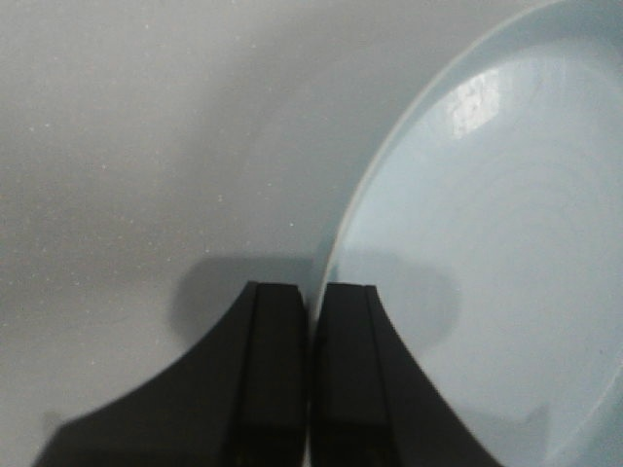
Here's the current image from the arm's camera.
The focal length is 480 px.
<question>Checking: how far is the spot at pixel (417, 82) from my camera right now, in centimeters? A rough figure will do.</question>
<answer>15</answer>
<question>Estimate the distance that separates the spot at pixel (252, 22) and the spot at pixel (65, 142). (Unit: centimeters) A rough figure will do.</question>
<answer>6</answer>
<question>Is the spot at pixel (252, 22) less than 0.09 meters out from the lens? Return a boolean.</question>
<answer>false</answer>
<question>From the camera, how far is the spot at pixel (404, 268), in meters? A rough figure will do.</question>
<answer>0.14</answer>
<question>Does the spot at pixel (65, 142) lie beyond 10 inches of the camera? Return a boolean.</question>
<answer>false</answer>
